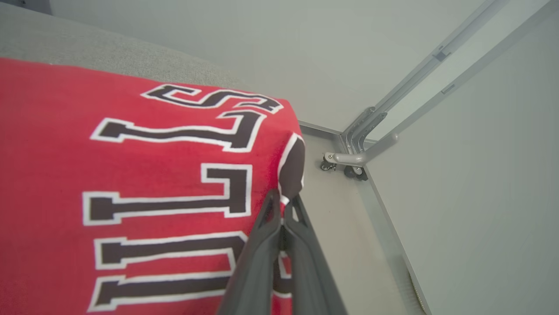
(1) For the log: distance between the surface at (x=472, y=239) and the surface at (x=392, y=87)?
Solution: 0.508 m
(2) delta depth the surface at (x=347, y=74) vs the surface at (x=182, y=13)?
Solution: 0.190 m
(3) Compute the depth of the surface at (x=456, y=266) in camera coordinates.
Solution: 0.514 m
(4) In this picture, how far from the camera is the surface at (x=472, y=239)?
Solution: 0.487 m
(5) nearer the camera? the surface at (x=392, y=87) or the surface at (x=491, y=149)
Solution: The surface at (x=491, y=149)
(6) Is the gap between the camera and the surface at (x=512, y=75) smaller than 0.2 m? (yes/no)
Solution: No
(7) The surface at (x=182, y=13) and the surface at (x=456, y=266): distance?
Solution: 0.871 m
